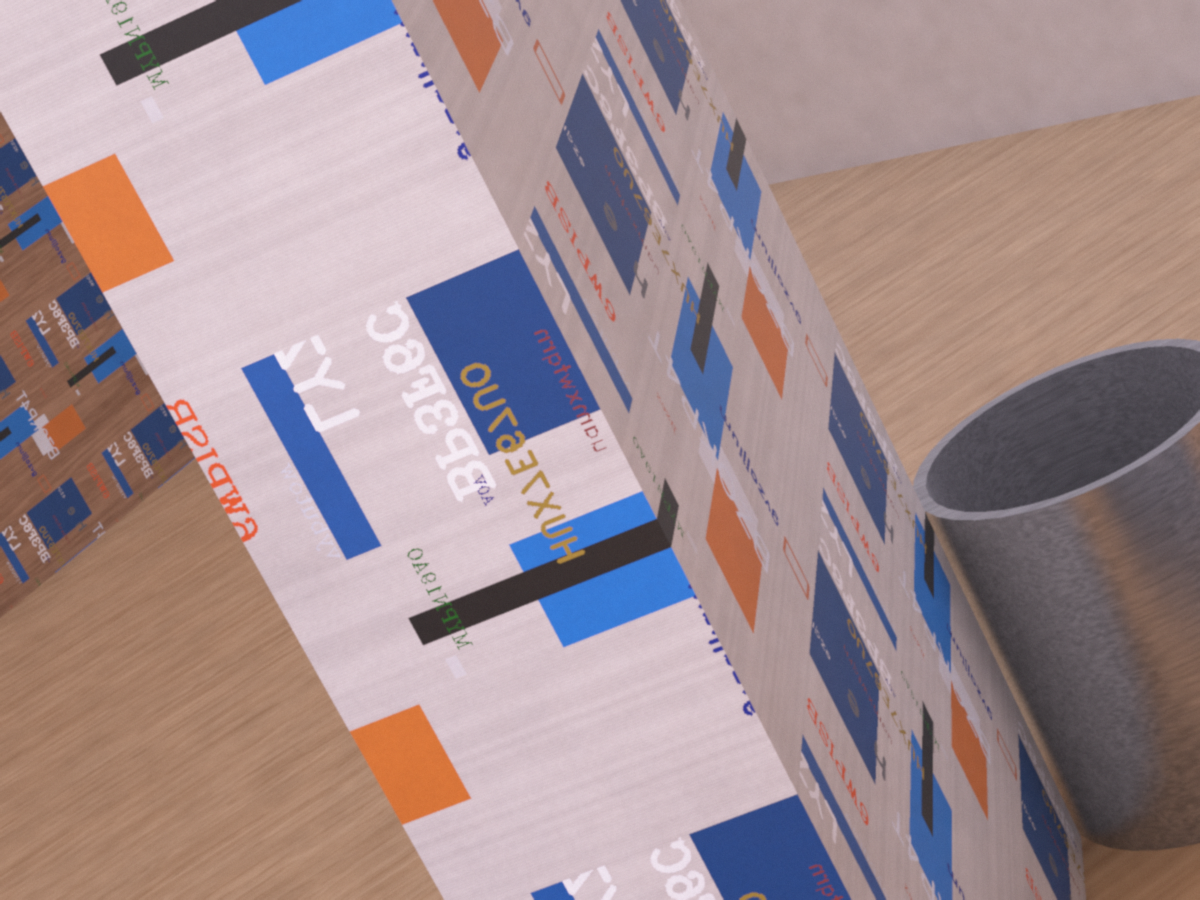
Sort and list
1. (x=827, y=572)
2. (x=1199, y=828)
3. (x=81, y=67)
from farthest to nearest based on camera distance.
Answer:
1. (x=1199, y=828)
2. (x=827, y=572)
3. (x=81, y=67)

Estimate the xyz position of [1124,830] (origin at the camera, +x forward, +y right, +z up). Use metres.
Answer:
(0.656, 0.109, -0.079)

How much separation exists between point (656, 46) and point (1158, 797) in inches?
7.60

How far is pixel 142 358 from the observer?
442 millimetres

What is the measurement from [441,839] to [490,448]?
0.064m

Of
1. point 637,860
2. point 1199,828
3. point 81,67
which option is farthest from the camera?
point 1199,828

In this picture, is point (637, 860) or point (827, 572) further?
point (827, 572)

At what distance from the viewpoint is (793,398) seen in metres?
0.564

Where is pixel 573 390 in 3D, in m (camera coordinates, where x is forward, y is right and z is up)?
(0.437, -0.004, 0.008)

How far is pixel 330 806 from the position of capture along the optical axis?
10.147 feet

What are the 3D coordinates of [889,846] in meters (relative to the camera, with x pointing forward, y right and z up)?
(0.501, 0.046, -0.063)

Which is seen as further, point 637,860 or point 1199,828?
point 1199,828

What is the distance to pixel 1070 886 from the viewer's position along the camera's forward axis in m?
0.637

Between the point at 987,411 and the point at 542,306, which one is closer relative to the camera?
the point at 542,306

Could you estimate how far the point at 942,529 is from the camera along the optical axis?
2.113 feet

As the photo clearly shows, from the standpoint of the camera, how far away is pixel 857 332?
11.852 ft

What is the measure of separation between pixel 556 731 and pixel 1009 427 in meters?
0.248

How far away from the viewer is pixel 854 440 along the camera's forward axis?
60.3cm

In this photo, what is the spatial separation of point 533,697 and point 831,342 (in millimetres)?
180

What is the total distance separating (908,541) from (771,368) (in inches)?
2.89

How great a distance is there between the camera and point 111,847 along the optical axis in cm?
325.8

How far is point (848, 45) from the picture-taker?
408.5cm

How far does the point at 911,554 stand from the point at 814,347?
4.6 cm
